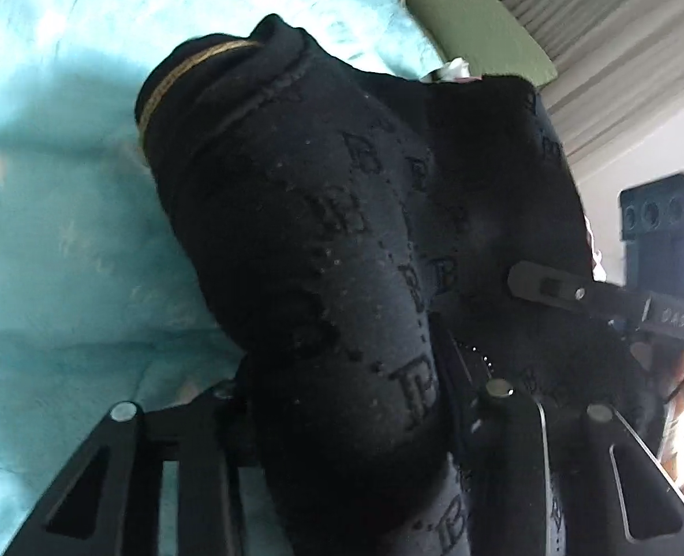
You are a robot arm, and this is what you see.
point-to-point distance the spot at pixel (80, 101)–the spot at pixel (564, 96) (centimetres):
113.6
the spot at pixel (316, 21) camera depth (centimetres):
30.5
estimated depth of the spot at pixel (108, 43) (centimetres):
14.4
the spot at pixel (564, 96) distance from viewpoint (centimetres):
80.7
